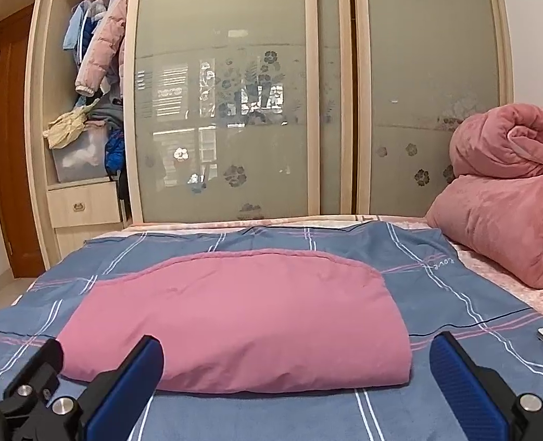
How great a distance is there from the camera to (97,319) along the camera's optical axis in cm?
47.1

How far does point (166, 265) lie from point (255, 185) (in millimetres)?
776

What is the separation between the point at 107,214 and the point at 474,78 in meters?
1.904

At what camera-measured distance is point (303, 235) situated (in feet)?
3.645

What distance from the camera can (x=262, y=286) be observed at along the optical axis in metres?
0.529

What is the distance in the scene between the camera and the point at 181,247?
1041mm

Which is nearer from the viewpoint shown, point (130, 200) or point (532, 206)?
point (532, 206)

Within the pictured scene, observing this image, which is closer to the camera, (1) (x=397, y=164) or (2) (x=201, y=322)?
(2) (x=201, y=322)

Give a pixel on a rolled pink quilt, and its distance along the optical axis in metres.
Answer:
(528, 198), 0.687 metres

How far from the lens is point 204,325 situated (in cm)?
44.0

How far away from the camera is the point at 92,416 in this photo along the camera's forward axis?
65 millimetres

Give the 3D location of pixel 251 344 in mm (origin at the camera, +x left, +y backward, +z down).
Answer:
(29, -412, 167)

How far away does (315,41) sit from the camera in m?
1.199

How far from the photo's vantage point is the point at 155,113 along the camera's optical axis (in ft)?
4.147

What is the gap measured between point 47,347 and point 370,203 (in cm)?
139.8

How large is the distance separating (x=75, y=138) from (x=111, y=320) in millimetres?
1237

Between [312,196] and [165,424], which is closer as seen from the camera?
[165,424]

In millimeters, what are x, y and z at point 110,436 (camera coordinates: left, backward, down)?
(48, -68, 59)
